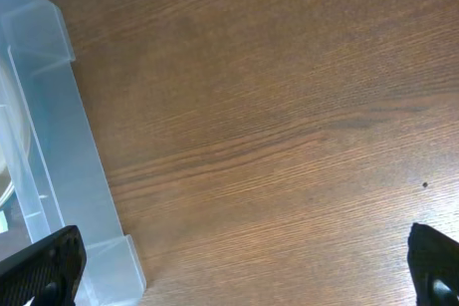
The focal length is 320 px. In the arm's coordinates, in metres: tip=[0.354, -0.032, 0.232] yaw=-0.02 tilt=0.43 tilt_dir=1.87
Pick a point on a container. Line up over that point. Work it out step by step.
Container: pixel (10, 23)
Spot straight below the gripper: (273, 154)
Offset right in the picture ≈ -0.295 m
Offset up in the picture ≈ 0.142 m
Picture right, in the arm's axes = (cos(yaw), sin(yaw)) = (cos(-0.02), sin(-0.02)) = (1.000, -0.020)
Picture up, in the arm's axes = (-sin(yaw), cos(yaw)) = (0.020, 1.000)
Move = offset right × picture right + offset up × picture up = -0.295 × (1.000, -0.020) + 0.142 × (0.020, 1.000) = (-0.292, 0.148) m
Goal = tip + move = (0.354, -0.032) + (-0.292, 0.148) = (0.062, 0.116) m
Length of the move = √((-0.292)² + 0.148²) = 0.327 m
Lined up already (within 0.02 m)? 0.327 ≥ 0.02, so no
